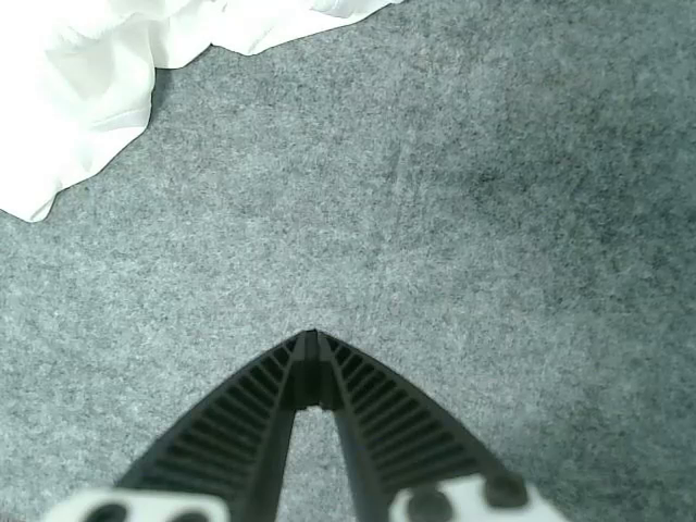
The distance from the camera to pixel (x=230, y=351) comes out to 10 inches.
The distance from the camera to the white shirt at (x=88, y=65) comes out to 8 inches.
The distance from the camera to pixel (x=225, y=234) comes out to 9 inches.
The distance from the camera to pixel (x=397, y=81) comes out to 9 inches.
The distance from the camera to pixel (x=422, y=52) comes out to 9 inches.
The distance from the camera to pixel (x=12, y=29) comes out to 7 inches.
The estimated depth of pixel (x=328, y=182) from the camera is 9 inches.
